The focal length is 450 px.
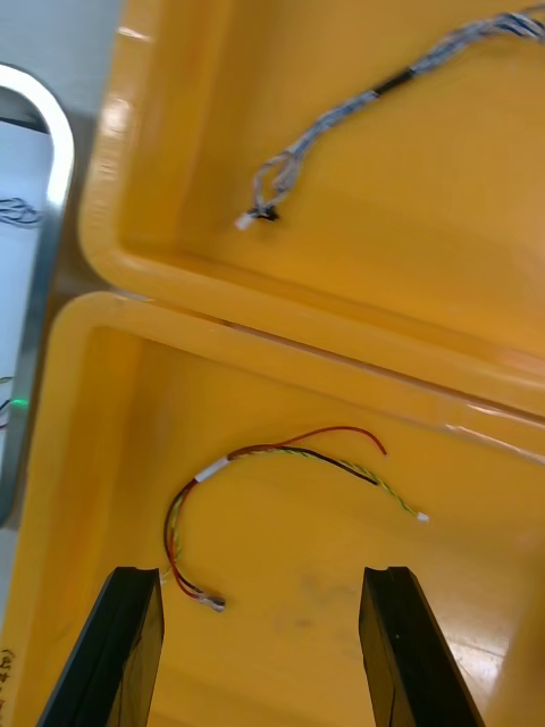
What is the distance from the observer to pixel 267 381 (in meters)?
0.252

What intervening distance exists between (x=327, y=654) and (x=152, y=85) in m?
0.325

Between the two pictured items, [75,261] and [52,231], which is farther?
[75,261]

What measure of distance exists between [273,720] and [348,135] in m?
0.363

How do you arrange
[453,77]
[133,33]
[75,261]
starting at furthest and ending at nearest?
[75,261], [453,77], [133,33]

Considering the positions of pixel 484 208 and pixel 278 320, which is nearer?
pixel 278 320

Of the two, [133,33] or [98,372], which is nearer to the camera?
[133,33]

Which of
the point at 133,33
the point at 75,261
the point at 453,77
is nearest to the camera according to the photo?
the point at 133,33

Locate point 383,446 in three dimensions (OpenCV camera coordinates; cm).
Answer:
(6.8, 4.7, 25.2)

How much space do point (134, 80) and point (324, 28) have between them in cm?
10.5

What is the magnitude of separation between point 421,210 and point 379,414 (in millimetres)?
109

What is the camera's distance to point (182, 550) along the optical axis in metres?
0.280

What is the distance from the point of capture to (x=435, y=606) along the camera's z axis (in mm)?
268

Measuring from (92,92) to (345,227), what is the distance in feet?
0.502

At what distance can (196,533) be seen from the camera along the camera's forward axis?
0.276 m

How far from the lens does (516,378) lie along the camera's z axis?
0.577 feet

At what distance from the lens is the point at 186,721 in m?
0.305

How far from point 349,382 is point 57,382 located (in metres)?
0.127

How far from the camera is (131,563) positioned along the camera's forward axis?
286mm

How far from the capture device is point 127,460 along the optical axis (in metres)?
0.272

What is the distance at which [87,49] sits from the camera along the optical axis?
0.763ft

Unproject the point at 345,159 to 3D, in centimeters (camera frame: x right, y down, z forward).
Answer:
(4.2, -10.3, 22.5)

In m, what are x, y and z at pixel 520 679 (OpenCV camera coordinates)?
(0.157, 0.193, 0.270)
